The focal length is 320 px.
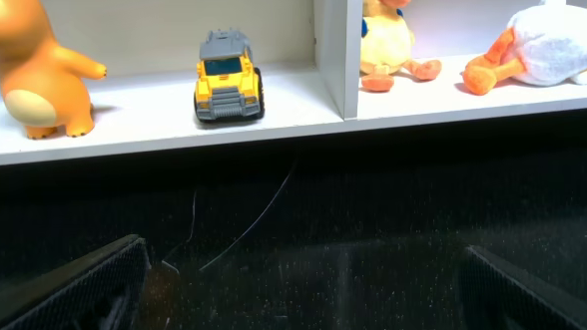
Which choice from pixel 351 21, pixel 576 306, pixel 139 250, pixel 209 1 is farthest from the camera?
pixel 209 1

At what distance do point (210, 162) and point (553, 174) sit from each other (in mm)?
405

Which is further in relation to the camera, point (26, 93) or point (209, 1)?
point (209, 1)

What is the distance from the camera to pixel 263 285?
26.4 centimetres

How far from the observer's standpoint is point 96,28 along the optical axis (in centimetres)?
41.5

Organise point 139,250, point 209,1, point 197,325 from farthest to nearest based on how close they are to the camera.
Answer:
point 209,1 > point 197,325 > point 139,250

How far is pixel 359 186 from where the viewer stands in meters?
0.367

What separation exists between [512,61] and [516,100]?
0.144 ft

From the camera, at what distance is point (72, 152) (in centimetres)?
28.5

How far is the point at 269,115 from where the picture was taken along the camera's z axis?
0.315 m

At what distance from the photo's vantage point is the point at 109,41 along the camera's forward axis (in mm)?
427

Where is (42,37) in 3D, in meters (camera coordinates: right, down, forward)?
(-0.206, -0.105, 0.258)

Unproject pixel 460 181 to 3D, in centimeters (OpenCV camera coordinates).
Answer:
(18.8, 1.9, 36.5)

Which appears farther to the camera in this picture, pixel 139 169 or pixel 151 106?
pixel 139 169

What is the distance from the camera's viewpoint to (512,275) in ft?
0.260

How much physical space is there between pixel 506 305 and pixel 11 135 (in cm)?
40.7

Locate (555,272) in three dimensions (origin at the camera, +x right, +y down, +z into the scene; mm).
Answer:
(210, 86, 261)

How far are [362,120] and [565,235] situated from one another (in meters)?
0.209

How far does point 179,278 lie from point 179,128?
136mm

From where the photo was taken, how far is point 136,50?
1.437 ft

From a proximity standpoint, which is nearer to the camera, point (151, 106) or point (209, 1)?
point (151, 106)

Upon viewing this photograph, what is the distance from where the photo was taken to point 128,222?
33.4 cm

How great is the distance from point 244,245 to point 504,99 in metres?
0.281
